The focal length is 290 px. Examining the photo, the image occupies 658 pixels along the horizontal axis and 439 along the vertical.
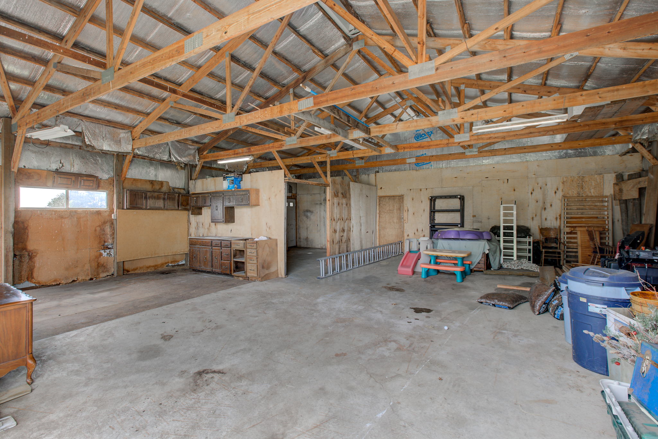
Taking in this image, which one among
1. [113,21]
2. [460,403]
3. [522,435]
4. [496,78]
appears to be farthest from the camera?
[496,78]

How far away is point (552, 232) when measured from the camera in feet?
29.6

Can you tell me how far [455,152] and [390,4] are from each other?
7098mm

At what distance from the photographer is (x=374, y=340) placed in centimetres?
369

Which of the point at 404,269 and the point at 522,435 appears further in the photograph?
the point at 404,269

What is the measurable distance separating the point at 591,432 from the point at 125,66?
7791mm

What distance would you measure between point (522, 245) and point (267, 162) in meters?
8.89

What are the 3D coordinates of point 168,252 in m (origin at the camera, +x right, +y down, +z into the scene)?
(-4.86, 1.01, 8.91)

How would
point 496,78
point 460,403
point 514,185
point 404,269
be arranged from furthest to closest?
point 514,185, point 404,269, point 496,78, point 460,403

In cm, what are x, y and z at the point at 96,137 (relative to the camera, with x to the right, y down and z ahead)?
(-535, -190, 677)

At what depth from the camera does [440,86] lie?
6.07 m

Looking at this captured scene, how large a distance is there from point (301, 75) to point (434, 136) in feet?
20.0

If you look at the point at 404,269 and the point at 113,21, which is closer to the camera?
the point at 113,21

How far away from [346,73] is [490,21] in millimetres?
3191

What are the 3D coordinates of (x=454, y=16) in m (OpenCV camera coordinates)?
(1.86, -3.02, 4.37)

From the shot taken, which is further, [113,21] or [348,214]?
[348,214]

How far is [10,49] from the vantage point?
4.59m

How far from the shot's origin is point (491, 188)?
10.0 meters

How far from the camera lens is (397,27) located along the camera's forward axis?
12.3ft

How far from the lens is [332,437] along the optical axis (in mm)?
2100

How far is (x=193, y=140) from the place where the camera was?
8.78 metres

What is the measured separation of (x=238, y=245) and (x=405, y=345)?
5197 mm

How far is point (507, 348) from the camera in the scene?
346 centimetres
